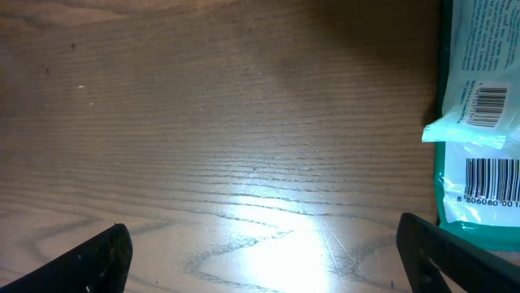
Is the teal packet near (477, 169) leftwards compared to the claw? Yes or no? No.
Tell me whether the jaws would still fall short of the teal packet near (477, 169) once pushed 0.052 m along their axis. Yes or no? Yes.
